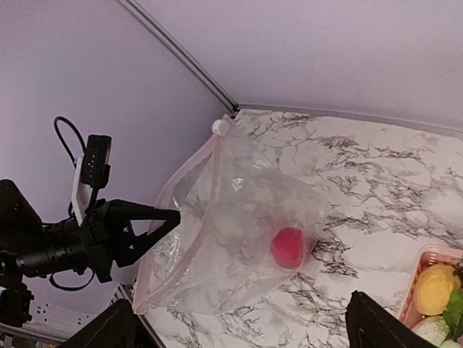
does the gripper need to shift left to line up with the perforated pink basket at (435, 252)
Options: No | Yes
No
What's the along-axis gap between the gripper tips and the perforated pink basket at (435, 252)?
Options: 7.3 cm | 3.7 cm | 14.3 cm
14.3 cm
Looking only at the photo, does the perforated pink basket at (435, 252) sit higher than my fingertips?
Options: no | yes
yes
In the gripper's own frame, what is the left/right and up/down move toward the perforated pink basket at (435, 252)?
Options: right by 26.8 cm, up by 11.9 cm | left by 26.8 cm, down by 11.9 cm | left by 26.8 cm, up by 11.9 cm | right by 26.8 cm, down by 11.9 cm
right by 26.8 cm, down by 11.9 cm
